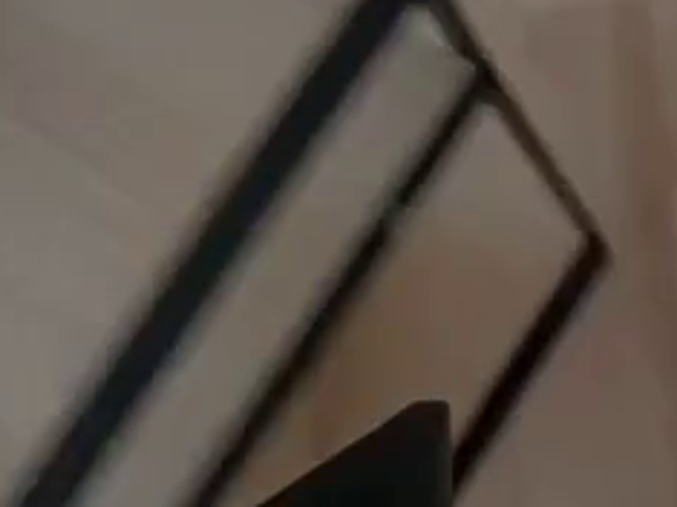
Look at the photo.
What's the depth of the point at [15, 105] in this frame?
Options: 18 inches | 9 inches | 35 inches | 5 inches
Answer: 9 inches
Find the distance between the point at [364, 462] and the camera. Round it.
Answer: 3 inches
hey which is further back, the point at [50, 341] or the point at [373, 387]
Options: the point at [50, 341] | the point at [373, 387]
Answer: the point at [373, 387]
